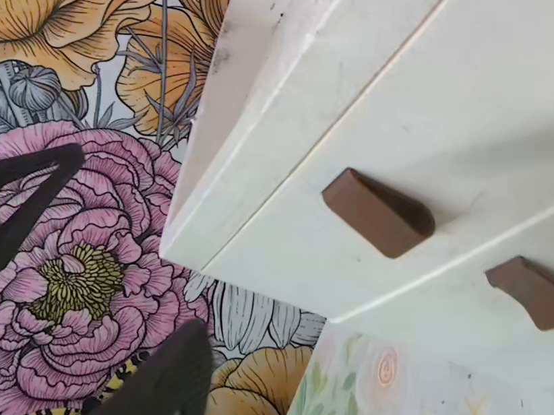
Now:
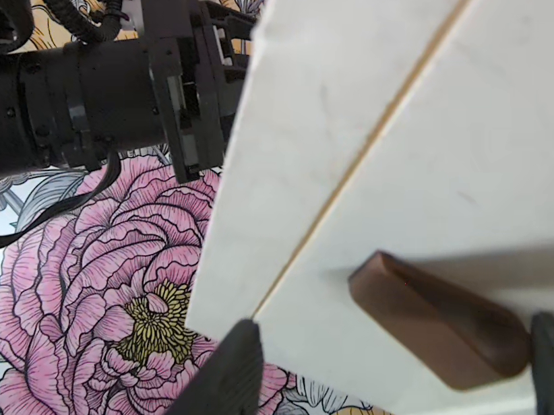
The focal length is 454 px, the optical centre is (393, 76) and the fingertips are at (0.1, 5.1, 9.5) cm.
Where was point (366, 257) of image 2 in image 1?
[339, 174]
